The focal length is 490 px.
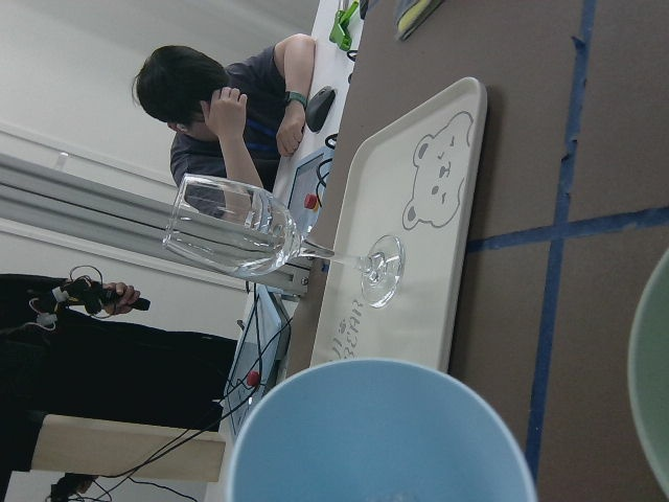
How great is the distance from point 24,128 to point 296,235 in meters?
2.293

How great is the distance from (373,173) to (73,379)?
1098 millimetres

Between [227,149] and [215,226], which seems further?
[227,149]

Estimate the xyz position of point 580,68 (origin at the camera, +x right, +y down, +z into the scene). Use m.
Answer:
(0.155, -0.117, 0.307)

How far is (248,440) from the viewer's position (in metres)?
0.176

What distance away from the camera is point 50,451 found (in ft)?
3.321

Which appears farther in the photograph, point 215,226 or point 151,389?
point 151,389

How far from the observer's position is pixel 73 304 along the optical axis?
1.116m

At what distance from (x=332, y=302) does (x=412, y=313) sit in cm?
15.3

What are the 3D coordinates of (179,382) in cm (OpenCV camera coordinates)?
(-44.1, 36.3, 137.6)

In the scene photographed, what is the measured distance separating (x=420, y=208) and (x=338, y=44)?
2.661 feet

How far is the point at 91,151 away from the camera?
227.5 cm

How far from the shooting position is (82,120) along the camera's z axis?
2.273m

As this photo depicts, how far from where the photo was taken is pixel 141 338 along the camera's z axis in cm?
154.6

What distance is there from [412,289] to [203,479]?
3.097 ft

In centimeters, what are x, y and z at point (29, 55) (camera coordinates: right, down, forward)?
(-139.4, -90.5, 220.8)

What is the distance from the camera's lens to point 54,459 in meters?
1.015

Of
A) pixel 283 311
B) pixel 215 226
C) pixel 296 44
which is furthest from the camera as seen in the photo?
pixel 296 44

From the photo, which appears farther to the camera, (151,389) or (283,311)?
(151,389)

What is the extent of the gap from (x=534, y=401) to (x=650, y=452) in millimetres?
118

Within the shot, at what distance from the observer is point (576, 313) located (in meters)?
0.263

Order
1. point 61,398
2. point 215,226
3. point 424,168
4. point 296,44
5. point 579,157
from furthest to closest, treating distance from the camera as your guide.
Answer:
point 296,44 > point 61,398 > point 424,168 > point 215,226 > point 579,157

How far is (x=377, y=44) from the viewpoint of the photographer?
63.7 cm
